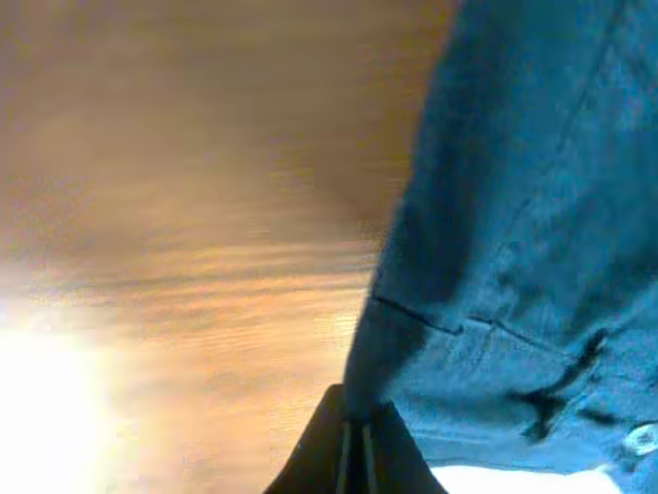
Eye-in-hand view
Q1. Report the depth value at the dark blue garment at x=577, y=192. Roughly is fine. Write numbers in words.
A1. Nine inches.

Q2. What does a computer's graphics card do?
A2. It processes and produces the images shown on a display.

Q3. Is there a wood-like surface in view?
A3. Yes, a brown wood-like surface is in view.

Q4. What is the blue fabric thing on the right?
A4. A piece of clothing.

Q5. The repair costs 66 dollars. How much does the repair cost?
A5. 66 dollars.

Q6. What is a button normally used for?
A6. It is used to fasten clothing.

